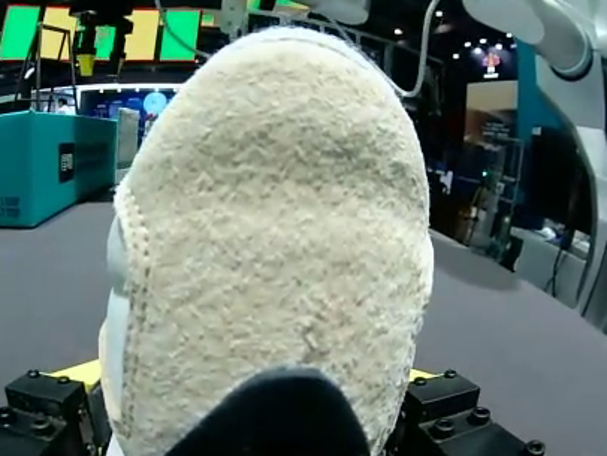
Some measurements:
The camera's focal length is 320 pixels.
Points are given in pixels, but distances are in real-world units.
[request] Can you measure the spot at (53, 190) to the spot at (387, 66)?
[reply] 261.5 cm.
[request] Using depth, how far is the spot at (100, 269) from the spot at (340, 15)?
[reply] 69.6 cm.
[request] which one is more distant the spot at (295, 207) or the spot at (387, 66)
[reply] The spot at (387, 66).
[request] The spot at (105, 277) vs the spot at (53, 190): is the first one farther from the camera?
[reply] No.
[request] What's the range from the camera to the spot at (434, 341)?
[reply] 19.0 cm.
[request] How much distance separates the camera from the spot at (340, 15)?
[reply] 60.3 cm.
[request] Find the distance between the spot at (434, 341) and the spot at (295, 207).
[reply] 18.2 cm.
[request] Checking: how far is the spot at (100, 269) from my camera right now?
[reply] 21.3 cm.
